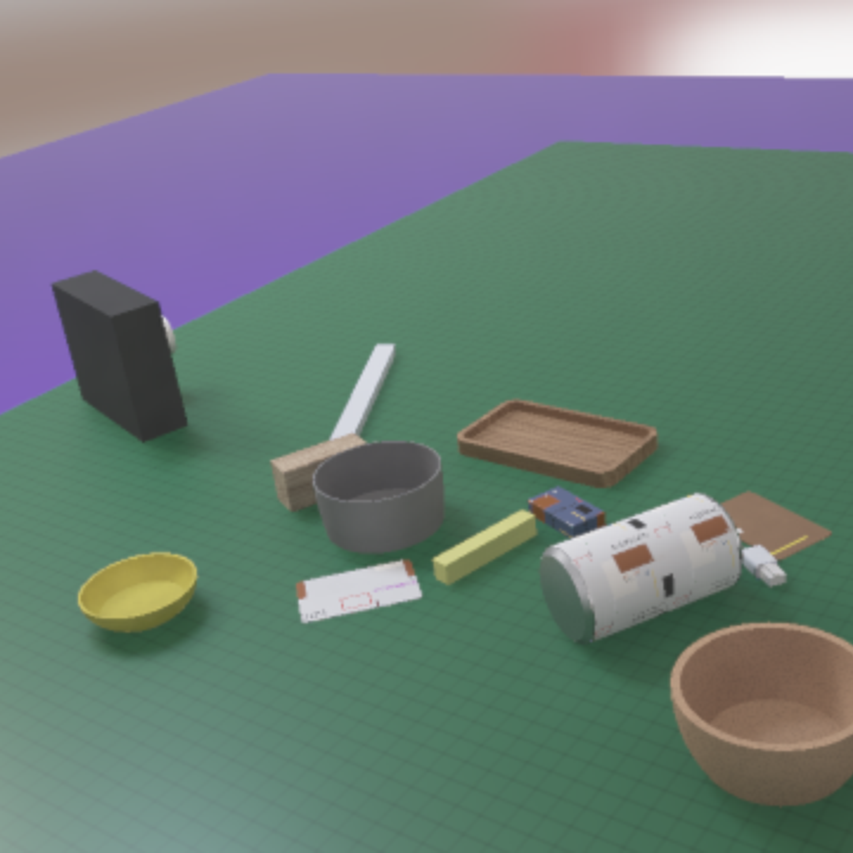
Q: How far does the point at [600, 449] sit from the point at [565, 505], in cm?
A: Approx. 11.2 cm
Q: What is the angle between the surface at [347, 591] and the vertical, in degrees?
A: Approx. 90 deg
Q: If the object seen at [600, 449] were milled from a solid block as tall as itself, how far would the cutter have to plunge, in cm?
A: Approx. 0.9 cm
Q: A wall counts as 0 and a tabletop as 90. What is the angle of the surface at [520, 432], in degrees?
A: Approx. 90 deg
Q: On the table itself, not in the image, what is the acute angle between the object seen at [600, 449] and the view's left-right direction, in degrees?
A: Approx. 39 deg
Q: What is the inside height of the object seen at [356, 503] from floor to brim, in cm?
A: Approx. 4.2 cm
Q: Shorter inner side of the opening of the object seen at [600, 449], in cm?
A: Approx. 7.9 cm
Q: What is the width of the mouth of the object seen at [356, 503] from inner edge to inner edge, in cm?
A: Approx. 9.8 cm
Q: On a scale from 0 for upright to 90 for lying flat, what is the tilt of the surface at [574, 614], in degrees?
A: Approx. 1 deg
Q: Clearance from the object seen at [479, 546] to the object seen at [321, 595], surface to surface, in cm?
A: Approx. 1.4 cm
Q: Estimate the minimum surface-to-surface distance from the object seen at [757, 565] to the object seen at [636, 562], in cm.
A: Approx. 1.9 cm
